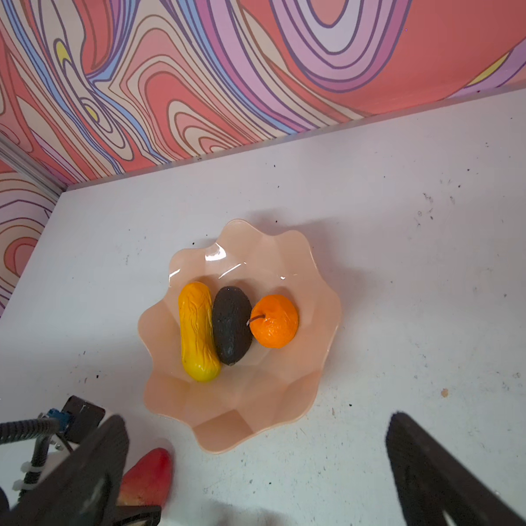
If you moved each item into the custom-cut foam slot meant for the other, which would drop in easily, the yellow elongated fruit at (200, 362) or the peach-pink fruit bowl at (262, 393)?
the yellow elongated fruit
Held at the same distance in front of a wrist camera, which would block more of the view, the yellow elongated fruit at (200, 362) or the peach-pink fruit bowl at (262, 393)?
the peach-pink fruit bowl
